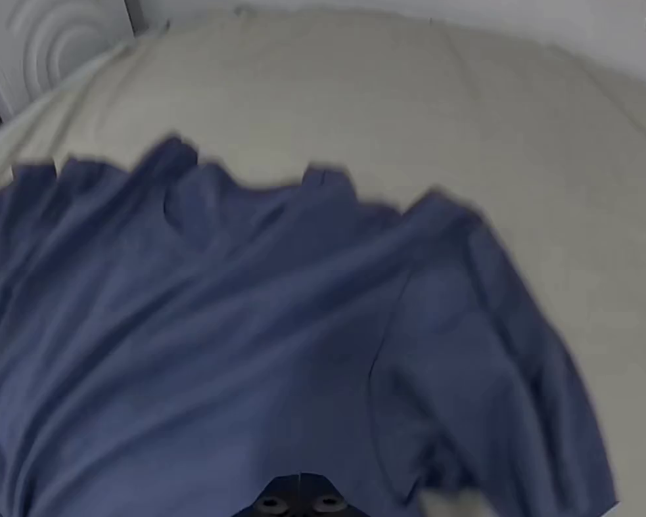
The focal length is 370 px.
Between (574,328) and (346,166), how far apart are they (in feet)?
0.680

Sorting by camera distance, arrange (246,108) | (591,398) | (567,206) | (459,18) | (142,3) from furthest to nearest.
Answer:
1. (142,3)
2. (459,18)
3. (246,108)
4. (567,206)
5. (591,398)

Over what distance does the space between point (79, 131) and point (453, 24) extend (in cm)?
72.7

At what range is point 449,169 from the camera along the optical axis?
0.302 metres

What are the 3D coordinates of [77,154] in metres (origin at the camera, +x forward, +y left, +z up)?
(0.341, 0.260, 0.122)

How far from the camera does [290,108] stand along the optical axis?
369 millimetres

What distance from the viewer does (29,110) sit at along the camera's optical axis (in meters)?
0.438

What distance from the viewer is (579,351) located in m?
0.196

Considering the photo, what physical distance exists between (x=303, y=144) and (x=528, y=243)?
0.200 metres

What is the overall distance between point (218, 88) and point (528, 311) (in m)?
0.400

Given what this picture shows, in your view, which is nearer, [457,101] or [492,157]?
[492,157]

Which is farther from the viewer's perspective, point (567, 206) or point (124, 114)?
point (124, 114)

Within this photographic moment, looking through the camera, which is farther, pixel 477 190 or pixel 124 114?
pixel 124 114

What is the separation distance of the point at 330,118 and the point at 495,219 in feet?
0.599

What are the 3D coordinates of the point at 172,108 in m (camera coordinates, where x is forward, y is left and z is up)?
(0.386, 0.166, 0.176)

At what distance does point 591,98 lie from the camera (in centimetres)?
46.1

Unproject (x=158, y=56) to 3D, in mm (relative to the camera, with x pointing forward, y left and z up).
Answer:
(528, 260, 344)

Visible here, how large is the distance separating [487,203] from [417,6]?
2.695 ft

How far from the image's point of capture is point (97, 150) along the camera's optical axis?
34.0 cm

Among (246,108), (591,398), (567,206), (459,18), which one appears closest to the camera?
(591,398)

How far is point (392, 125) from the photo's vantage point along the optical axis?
34.4cm

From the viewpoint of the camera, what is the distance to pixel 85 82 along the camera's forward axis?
48.7 centimetres

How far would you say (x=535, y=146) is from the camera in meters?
0.335
